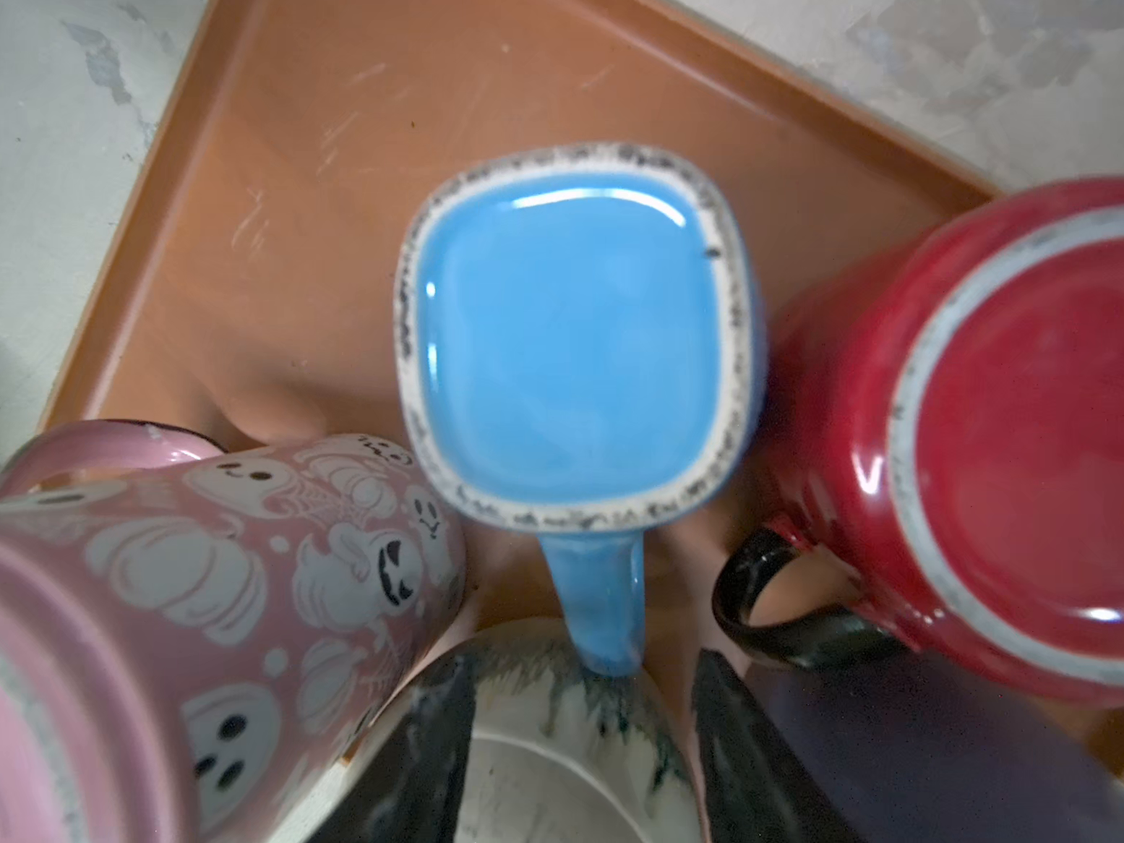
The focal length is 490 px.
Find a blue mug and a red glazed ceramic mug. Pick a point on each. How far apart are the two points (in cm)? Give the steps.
Blue mug: at (581, 351), depth ≈ 6.9 cm
Red glazed ceramic mug: at (1024, 420), depth ≈ 8.0 cm
Offset in the image plane ≈ 7.3 cm
Depth offset = 8.0 - 6.9 = 1.1 cm
Straight-line distance = √(offset in the image plane² + depth offset²) = √(7.3² + 1.1²) = 7.4 cm
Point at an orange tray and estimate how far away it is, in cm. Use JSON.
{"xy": [345, 92], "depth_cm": 17.9}
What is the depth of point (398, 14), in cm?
17.5
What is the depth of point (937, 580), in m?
0.079
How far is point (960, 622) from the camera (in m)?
0.080
